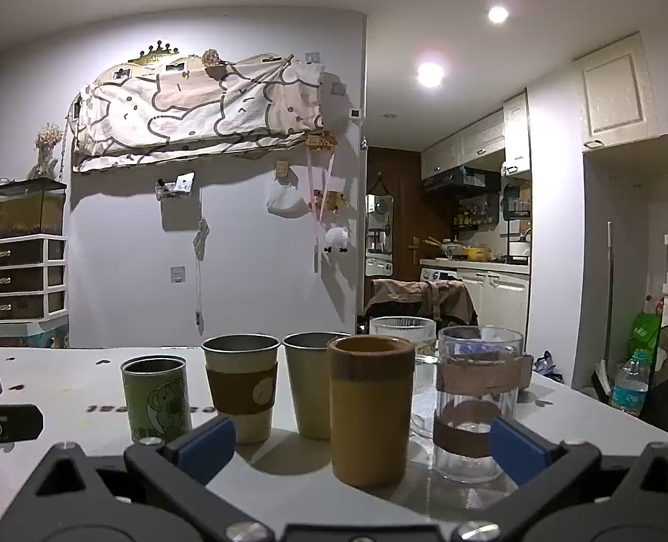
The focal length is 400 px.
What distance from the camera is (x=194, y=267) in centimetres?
133.1

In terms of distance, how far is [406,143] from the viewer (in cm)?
336.0

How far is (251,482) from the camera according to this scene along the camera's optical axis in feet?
0.959

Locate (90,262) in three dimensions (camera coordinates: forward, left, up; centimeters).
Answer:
(126.0, 90.4, 5.7)

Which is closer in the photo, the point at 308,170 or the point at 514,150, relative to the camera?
the point at 308,170

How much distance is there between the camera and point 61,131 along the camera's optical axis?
1.191m

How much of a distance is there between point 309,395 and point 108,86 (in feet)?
4.809

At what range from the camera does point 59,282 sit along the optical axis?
1177mm

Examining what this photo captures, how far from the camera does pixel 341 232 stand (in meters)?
1.373

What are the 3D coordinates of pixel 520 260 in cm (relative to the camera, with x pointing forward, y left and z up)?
(211.0, -107.5, 8.5)

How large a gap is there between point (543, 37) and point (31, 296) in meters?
2.226

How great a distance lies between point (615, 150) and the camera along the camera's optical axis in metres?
1.312

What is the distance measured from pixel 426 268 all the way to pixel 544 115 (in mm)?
1839

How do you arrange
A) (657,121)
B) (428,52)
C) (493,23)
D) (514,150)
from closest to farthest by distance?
(657,121)
(493,23)
(428,52)
(514,150)

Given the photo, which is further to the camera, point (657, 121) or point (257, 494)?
point (657, 121)

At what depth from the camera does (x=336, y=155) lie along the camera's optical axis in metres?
1.382

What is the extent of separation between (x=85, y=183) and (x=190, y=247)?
0.506 metres

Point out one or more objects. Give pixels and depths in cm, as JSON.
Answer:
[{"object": "mustard cup", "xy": [370, 409], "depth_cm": 28.3}]
